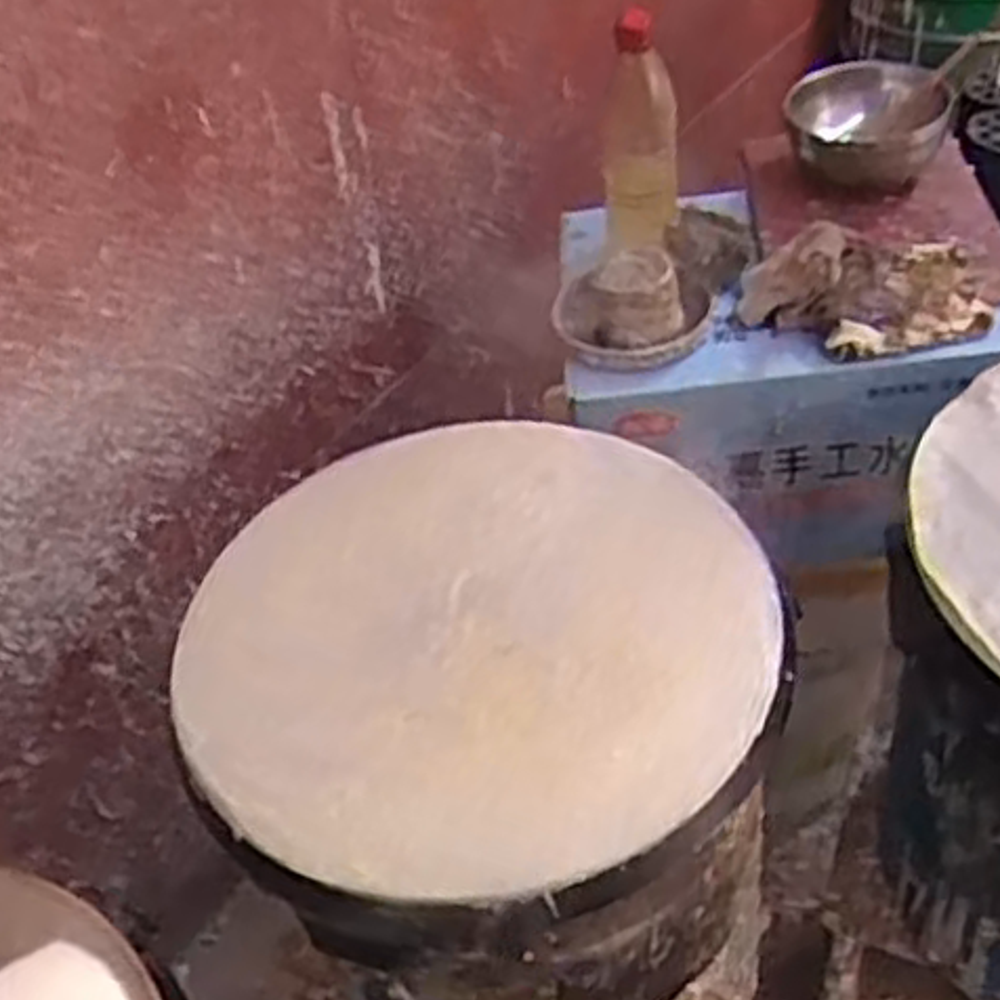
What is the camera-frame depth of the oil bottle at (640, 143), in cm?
114.0
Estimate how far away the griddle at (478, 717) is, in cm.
83.8
